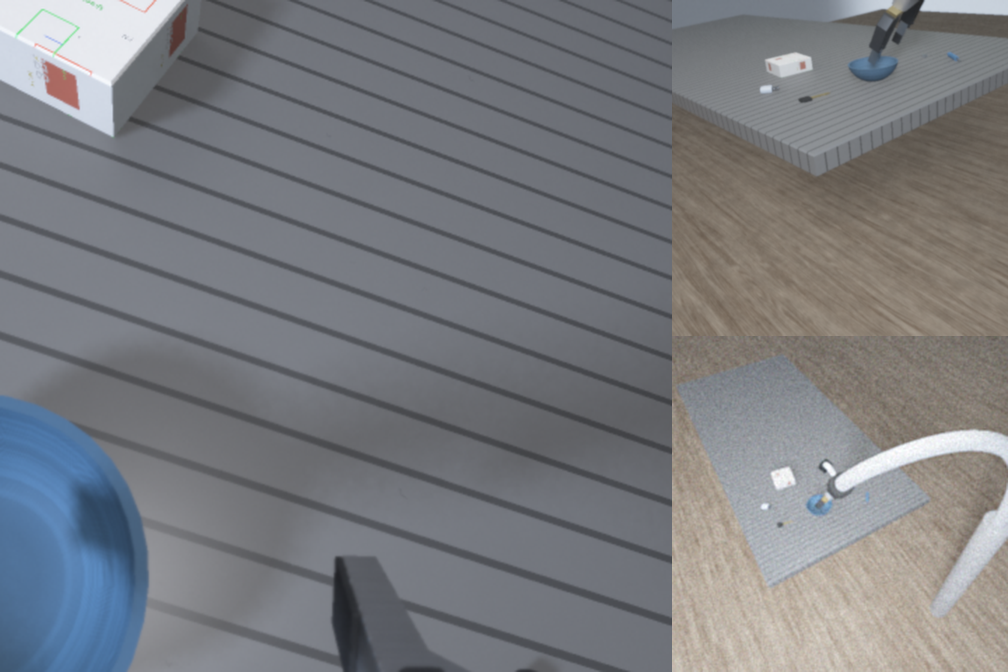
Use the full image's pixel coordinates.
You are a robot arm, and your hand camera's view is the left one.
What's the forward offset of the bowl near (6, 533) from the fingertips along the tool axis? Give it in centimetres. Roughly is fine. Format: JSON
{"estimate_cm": 3}
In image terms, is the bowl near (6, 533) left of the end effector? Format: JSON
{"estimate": true}
